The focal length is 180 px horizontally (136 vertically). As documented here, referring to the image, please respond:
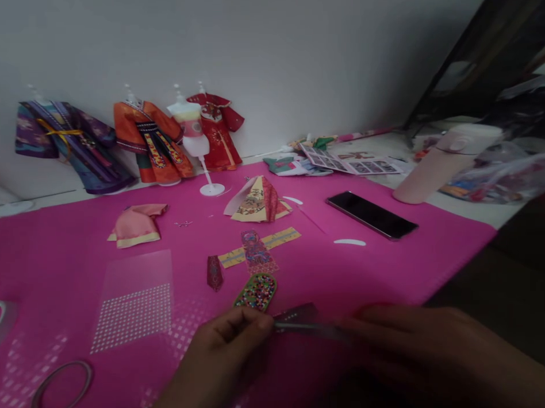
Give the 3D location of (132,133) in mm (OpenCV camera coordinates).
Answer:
(-278, -186, 334)

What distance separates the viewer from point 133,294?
22.7cm

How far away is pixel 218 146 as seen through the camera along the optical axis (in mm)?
479

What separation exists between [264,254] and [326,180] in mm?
339

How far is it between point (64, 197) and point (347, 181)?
2.428 ft

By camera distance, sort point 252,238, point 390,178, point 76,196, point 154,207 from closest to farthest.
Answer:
point 252,238, point 154,207, point 76,196, point 390,178

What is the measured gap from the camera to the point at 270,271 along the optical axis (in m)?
0.270

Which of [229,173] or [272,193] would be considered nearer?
[272,193]

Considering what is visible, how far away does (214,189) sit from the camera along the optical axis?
0.445 meters

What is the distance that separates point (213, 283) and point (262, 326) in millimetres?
113

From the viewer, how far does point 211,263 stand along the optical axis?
0.906ft

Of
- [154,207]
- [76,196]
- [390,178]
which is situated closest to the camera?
[154,207]

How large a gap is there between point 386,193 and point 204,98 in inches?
20.90

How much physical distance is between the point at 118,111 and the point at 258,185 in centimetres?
32.2

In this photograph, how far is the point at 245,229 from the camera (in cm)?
33.9

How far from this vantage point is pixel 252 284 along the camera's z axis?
0.250 m

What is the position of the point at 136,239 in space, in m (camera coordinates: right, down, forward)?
(-0.238, 0.083, 0.292)

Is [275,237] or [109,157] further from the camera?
[109,157]

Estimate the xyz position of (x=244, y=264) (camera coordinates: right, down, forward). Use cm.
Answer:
(-4.5, 12.7, 27.8)

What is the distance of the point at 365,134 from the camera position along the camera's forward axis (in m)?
0.854

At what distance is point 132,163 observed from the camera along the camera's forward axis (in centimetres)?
43.9

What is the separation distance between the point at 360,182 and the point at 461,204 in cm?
21.8

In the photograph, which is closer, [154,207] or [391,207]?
[154,207]
